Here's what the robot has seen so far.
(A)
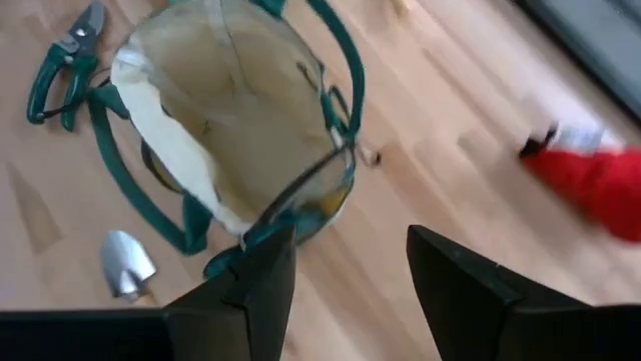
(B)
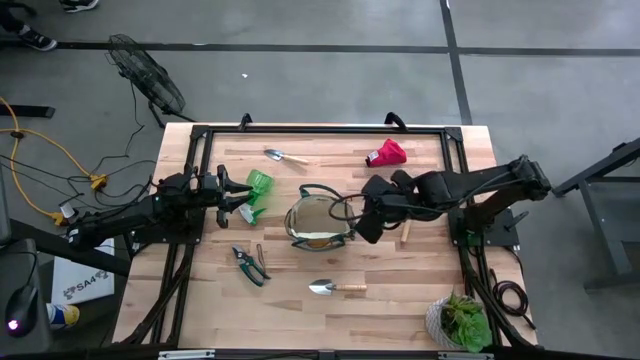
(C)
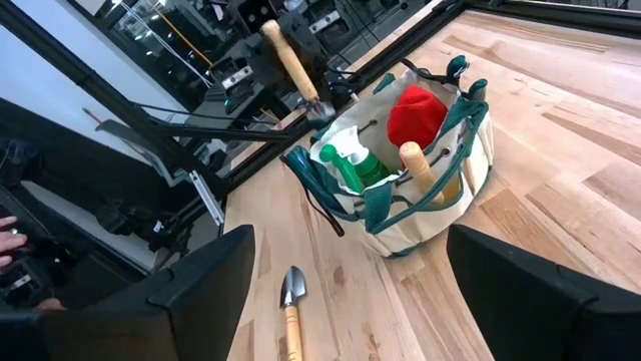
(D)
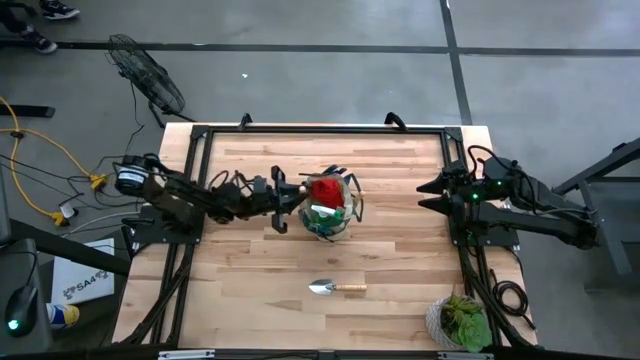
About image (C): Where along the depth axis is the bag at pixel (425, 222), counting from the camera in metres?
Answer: About 0.337 m
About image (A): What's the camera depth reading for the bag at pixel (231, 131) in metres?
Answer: About 0.366 m
